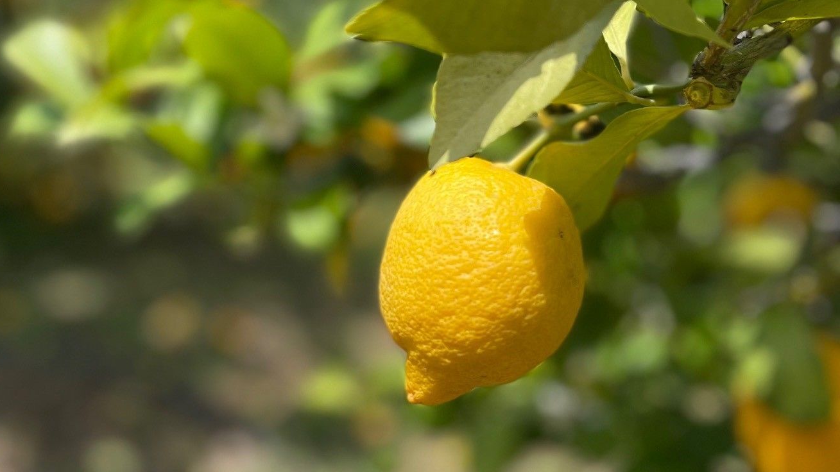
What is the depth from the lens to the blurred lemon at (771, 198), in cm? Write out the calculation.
Opposite edges: (724, 205), (817, 196)
Real size parallel to the image plane ≈ 9.0 cm
Size in pixels = √((817 − 724)² + (205 − 196)²) = 93 px
Focal length ≈ 1160 px
Depth = focal length × real size ÷ size in pixels = 1160 × 9.0 ÷ 93 = 112.3 cm
